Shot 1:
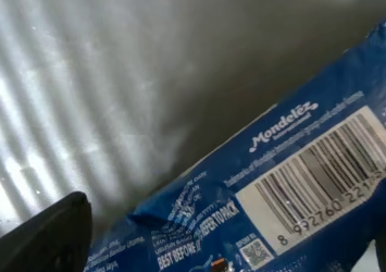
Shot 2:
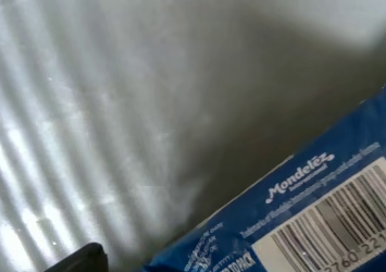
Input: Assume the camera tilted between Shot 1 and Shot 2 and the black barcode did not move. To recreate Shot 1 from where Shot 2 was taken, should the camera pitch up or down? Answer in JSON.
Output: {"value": "down"}
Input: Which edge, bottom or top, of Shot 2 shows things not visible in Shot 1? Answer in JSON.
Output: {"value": "top"}
